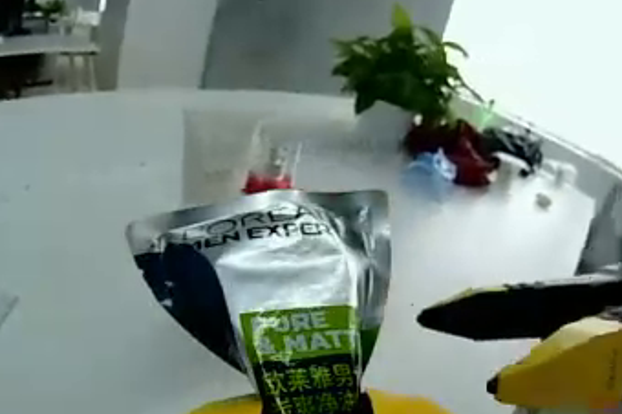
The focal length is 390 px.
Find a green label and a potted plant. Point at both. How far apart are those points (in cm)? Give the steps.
Green label: at (313, 332), depth ≈ 10.2 cm
Potted plant: at (403, 79), depth ≈ 83.0 cm
Difference in the image plane ≈ 43.4 cm
Depth difference = 83.0 − 10.2 = 72.8 cm
Total distance = √(difference in the image plane² + depth difference²) = √(43.4² + 72.8²) = 84.8 cm
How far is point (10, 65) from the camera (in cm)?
221.0
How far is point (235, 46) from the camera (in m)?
3.135
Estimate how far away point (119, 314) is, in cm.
31.5
